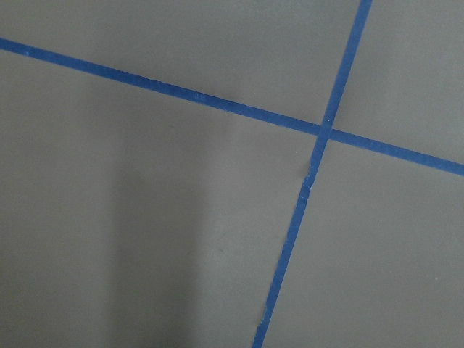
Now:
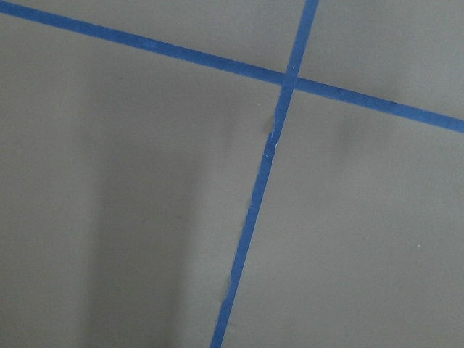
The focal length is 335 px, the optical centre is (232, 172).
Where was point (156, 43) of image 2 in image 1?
[205, 97]
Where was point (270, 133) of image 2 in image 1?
[306, 178]
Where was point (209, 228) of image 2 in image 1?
[248, 260]
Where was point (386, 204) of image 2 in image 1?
[409, 242]
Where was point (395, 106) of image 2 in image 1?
[419, 156]
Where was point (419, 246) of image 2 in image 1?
[437, 280]
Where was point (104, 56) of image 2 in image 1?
[157, 107]
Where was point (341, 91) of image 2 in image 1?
[371, 142]
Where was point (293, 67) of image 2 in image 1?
[328, 120]
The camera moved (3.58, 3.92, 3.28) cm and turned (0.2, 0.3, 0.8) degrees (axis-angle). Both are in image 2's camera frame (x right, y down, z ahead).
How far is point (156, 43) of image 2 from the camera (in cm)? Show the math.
In image 1: (205, 97)
Lens distortion: small
Corrected for the turn = (205, 97) rotated by (-0.2, -0.3, -0.8) degrees = (202, 99)
Shift in y = 99 - 43 = 56 px
Pixels from centre = 99 - 172 = -73 px
Depth = (focal length × move down - pixels from centre × move ahead) / shift = (335 × 3.92 - (-73) × 3.28) / 56 = (1313.2 - (-239.44)) / 56 = 1552.64 / 56 = 27.7 cm
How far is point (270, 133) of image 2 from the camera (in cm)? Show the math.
In image 1: (306, 178)
Lens distortion: small
Corrected for the turn = (306, 178) rotated by (-0.2, -0.3, -0.8) degrees = (304, 178)
Shift in y = 178 - 133 = 45 px
Pixels from centre = 178 - 172 = 6 px
Depth = (focal length × move down - pixels from centre × move ahead) / shift = (335 × 3.92 - 6 × 3.28) / 45 = (1313.2 - 19.68) / 45 = 1293.52 / 45 = 28.7 cm
